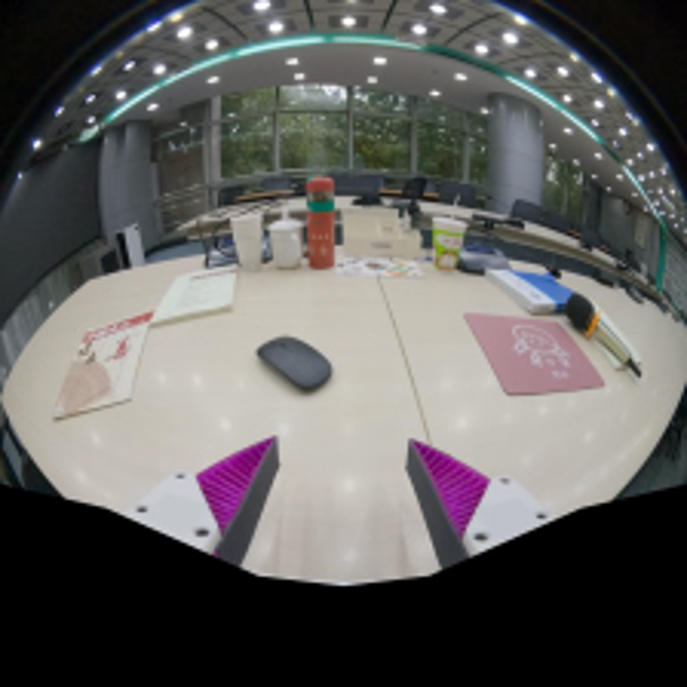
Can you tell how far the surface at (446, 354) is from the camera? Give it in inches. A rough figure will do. 15 in from the camera.
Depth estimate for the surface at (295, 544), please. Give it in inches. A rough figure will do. Approximately 7 in.
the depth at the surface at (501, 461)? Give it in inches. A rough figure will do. The depth is 9 in.
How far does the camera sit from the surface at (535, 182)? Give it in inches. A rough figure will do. About 108 in.
